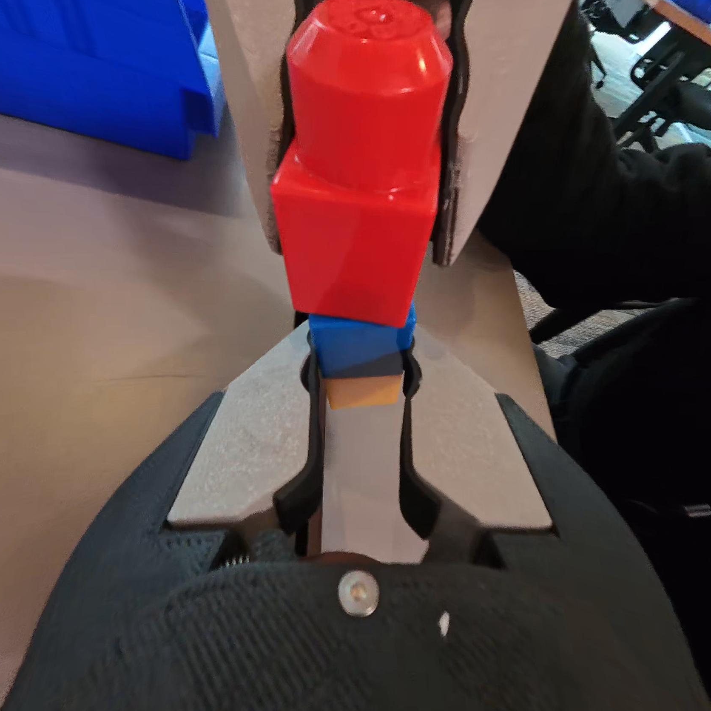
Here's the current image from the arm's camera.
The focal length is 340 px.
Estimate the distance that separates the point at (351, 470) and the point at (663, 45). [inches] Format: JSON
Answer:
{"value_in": 112.2}
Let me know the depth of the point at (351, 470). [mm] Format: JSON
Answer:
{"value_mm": 178}
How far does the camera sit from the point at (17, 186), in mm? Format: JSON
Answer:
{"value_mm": 187}
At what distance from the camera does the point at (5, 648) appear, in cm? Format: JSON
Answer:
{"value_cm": 11.8}
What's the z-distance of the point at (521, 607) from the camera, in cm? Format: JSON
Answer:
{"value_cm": 4.8}
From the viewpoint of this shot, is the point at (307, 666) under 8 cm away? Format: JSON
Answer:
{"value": true}
